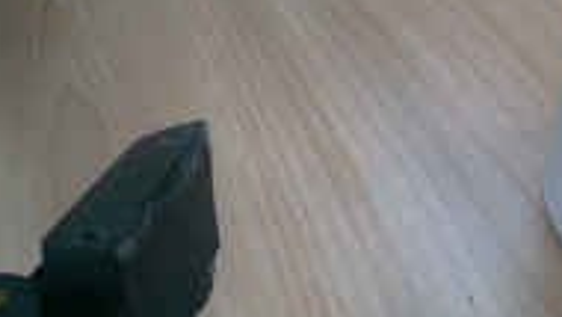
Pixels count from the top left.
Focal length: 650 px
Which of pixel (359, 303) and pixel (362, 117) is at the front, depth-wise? Pixel (359, 303)
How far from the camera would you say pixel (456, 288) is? 17.9 centimeters
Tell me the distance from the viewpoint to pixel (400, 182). 20.3 centimeters
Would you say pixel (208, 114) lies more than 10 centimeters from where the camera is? Yes
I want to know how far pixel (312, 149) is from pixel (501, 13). 9.2 centimeters
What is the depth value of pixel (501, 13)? 23.6 centimeters
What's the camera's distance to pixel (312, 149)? 21.8 centimeters
